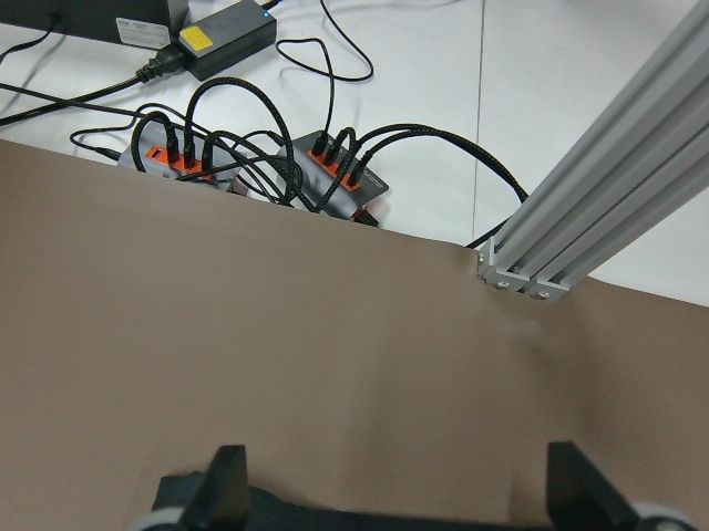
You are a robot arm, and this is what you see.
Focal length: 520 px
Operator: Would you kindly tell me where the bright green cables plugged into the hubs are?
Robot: The cables there are black, not green.
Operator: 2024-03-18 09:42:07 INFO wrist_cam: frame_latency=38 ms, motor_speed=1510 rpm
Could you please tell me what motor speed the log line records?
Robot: 1510 rpm
Operator: Is the surface at (487, 143) more distant from the camera than 40 inches?
Robot: No.
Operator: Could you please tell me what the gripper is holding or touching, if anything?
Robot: Nothing that can be seen
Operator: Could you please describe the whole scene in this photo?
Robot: A plain brown surface fills most of the view, with the dark fingers of a gripper visible along the bottom edge. Beyond it, on a white tiled surface, there are two grey hubs with orange ports and many black cables plugged in, along with a black power adapter and another black box. A silver grooved metal post comes in from the upper right.
